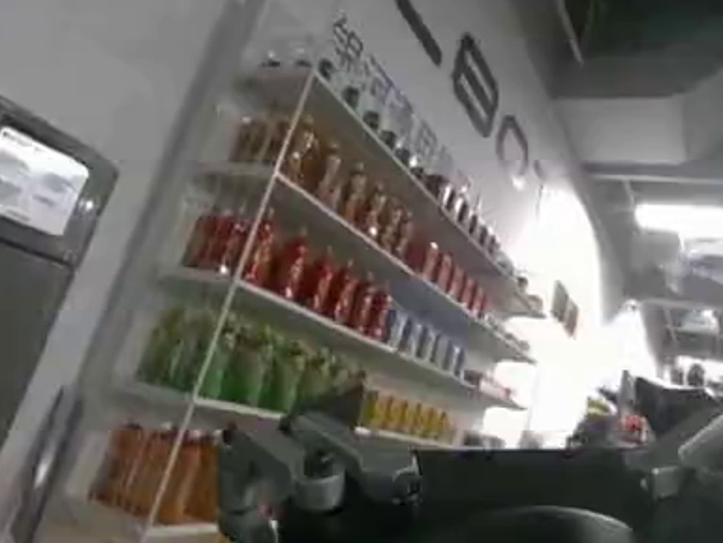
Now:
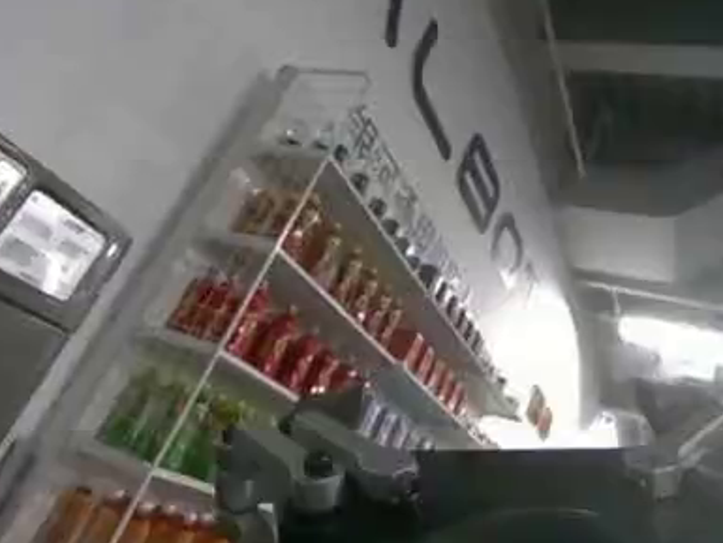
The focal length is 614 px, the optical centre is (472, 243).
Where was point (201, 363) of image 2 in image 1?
[221, 295]
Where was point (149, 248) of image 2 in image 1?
[151, 189]
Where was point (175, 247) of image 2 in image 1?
[176, 184]
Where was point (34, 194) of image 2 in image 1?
[4, 130]
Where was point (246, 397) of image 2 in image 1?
[271, 322]
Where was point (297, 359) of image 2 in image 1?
[316, 281]
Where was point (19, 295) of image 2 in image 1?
[11, 234]
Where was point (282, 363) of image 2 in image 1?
[302, 286]
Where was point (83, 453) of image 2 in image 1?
[126, 393]
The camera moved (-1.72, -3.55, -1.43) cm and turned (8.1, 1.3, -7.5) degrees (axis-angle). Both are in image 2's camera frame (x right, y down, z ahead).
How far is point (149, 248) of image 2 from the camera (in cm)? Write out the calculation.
Match in image 1: (151, 189)
Lens distortion: small
With the camera's turn undone = (151, 189) rotated by (-8.1, -1.3, 7.5) degrees = (140, 233)
Disparity in y = 233 − 248 = -15 px
Pixels from centre = 233 − 243 = -10 px
Depth = (focal length × move down − pixels from centre × move ahead) ÷ disparity = (614 × (-3.55) − (-10) × (-1.43)) ÷ (-15) = (-2179.7 − 14.3) ÷ (-15) = -2194 ÷ (-15) = 146.3 cm
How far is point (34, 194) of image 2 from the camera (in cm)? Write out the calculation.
Match in image 1: (4, 130)
Lens distortion: too large to triangulate
Depth by eye ≈ 57.0 cm
